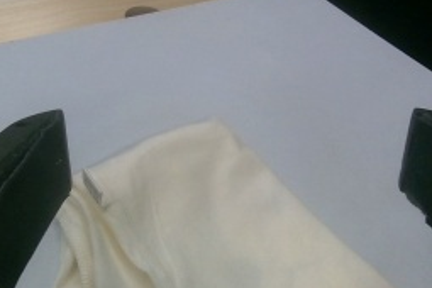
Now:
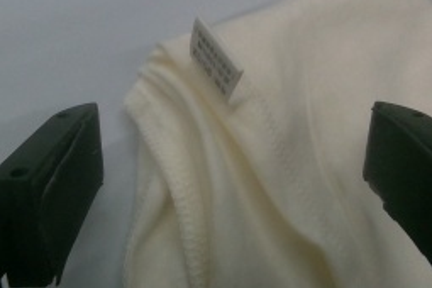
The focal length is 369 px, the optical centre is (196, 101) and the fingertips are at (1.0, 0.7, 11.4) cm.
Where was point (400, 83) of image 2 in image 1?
[209, 182]
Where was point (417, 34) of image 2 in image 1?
[219, 151]
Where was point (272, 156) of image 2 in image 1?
[127, 231]
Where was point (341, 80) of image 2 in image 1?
[173, 184]
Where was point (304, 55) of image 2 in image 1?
[150, 173]
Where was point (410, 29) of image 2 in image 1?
[215, 149]
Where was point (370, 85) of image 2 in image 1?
[189, 186]
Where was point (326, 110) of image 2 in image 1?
[162, 203]
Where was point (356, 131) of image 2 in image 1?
[179, 212]
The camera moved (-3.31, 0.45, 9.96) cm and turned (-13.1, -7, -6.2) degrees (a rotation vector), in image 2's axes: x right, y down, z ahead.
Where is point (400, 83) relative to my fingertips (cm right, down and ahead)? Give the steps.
Same point in image 1: (209, 182)
Lens distortion: small
With the camera's turn undone = (209, 182) rotated by (13.1, 7, 6.2) degrees = (250, 100)
Shift in x = 250 - 400 = -150 px
Pixels from centre = 250 - 196 = 54 px
Depth = (focal length · move right - pixels from centre · move ahead) / shift = (369 · (-3.31) - 54 · 9.96) / (-150) = (-1221.39 - 537.84) / (-150) = -1759.23 / (-150) = 11.7 cm
Right of the camera = (x - centre x) · depth / focal length = (400 - 196) · 11.7 / 369 = 6.5 cm
Down from the camera = (y - centre y) · depth / focal length = (83 - 101) · 11.7 / 369 = -0.6 cm
Offset = (right, down, depth) - fingertips = (6.5, -0.6, 11.7) - (1.0, 0.7, 11.4) = (5.5, -1.3, 0.3) cm
Between the fingers? no
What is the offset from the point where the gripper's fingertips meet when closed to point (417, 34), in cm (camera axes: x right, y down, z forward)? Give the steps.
Same point in image 1: (219, 151)
Lens distortion: small
With the camera's turn undone = (219, 151) rotated by (13.1, 7, 6.2) degrees = (264, 71)
Shift in x = 264 - 417 = -153 px
Pixels from centre = 264 - 196 = 68 px
Depth = (focal length · move right - pixels from centre · move ahead) / shift = (369 · (-3.31) - 68 · 9.96) / (-153) = (-1221.39 - 677.28) / (-153) = -1898.67 / (-153) = 12.4 cm
Right of the camera = (x - centre x) · depth / focal length = (417 - 196) · 12.4 / 369 = 7.4 cm
Down from the camera = (y - centre y) · depth / focal length = (34 - 101) · 12.4 / 369 = -2.3 cm
Offset = (right, down, depth) - fingertips = (7.4, -2.3, 12.4) - (1.0, 0.7, 11.4) = (6.4, -3.0, 1.0) cm
Between the fingers? no
